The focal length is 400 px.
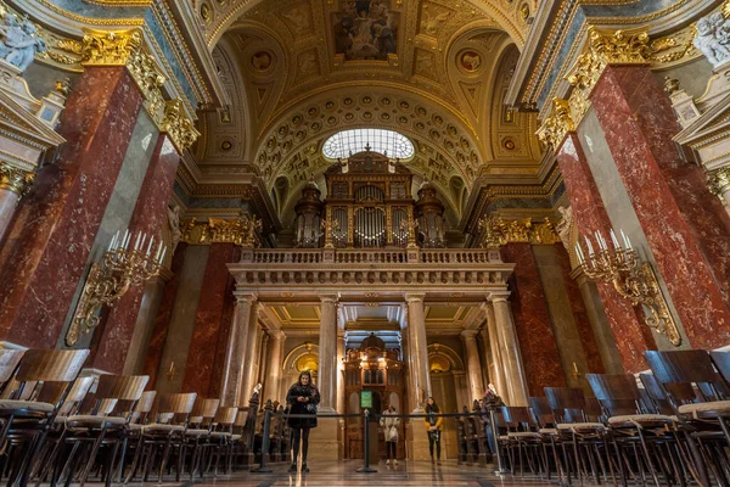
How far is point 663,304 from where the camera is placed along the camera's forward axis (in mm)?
5609

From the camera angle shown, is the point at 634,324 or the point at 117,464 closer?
the point at 117,464

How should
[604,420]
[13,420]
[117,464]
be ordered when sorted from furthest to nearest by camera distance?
[117,464] > [604,420] > [13,420]

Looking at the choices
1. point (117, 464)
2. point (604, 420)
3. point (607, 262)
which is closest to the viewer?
point (604, 420)

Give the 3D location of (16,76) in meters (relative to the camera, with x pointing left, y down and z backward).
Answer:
(4.99, -2.40, -5.69)

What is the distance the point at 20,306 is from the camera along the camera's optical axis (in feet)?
15.5

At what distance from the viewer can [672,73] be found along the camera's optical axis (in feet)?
21.4

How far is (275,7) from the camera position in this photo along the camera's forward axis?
488 inches

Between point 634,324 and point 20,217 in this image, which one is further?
point 634,324

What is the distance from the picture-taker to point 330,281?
12227mm

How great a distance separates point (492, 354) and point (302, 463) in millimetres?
8883

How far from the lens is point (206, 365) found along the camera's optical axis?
1090 cm

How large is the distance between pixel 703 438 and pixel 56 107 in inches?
344

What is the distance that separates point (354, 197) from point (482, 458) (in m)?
10.3

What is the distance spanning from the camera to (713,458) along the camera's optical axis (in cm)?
325

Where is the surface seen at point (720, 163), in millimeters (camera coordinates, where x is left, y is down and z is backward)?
(-4784, -1071, -5340)

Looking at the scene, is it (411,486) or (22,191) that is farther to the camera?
(22,191)

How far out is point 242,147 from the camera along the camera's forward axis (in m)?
14.1

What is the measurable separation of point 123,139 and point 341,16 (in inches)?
374

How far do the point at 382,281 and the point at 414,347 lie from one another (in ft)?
7.12

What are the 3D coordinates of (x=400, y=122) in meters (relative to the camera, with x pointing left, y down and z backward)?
(-1.55, -5.22, -17.14)

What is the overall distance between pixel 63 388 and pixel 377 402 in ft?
44.7

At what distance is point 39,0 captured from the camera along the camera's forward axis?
6477mm
